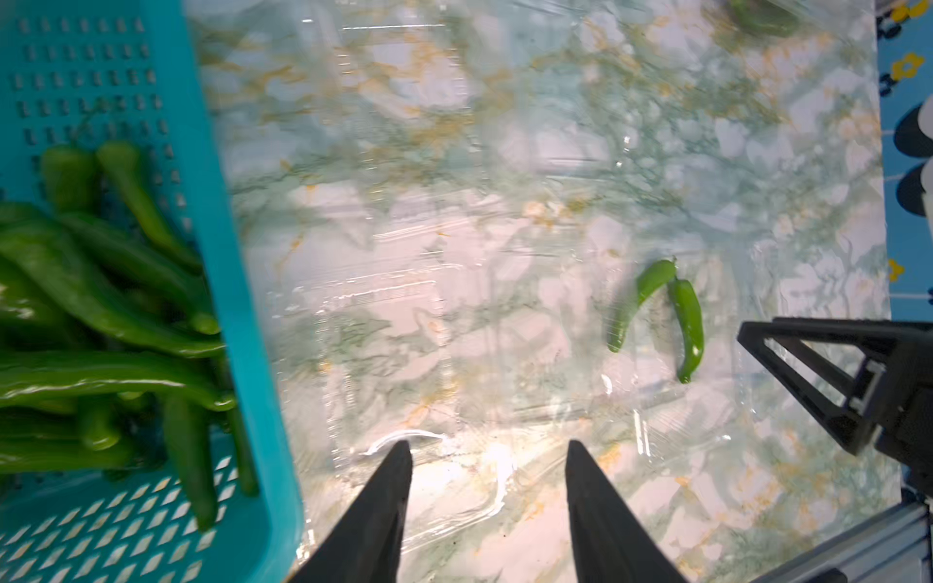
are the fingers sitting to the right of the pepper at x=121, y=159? Yes
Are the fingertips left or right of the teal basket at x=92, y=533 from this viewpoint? Right
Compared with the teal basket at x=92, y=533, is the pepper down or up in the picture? Up
